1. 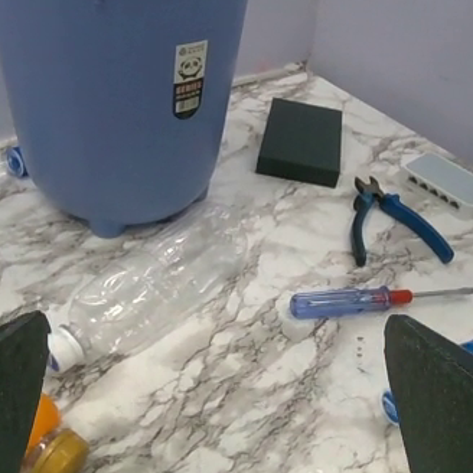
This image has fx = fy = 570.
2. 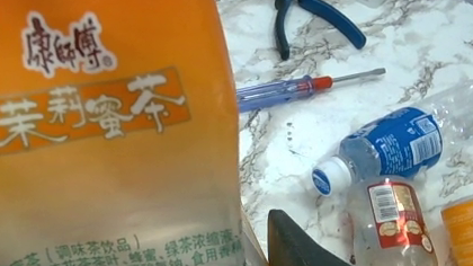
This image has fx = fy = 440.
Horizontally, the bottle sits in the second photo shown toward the right.
